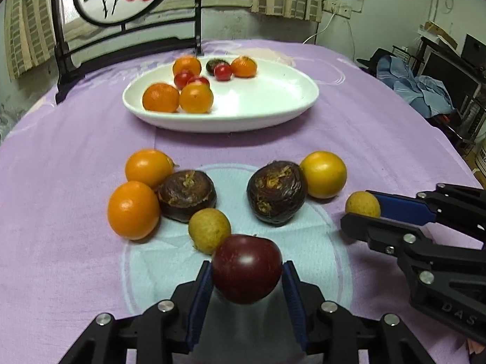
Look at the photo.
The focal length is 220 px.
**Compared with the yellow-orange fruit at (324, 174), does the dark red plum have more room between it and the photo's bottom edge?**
no

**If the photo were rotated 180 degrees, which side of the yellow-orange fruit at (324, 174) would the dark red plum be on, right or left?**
right

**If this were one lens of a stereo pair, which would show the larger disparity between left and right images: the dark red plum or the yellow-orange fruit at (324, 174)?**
the dark red plum

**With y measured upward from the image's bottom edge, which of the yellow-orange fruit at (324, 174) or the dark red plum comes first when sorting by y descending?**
the yellow-orange fruit

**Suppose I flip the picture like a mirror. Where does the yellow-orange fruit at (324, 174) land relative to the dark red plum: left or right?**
left

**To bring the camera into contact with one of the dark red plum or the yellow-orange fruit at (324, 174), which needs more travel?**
the yellow-orange fruit

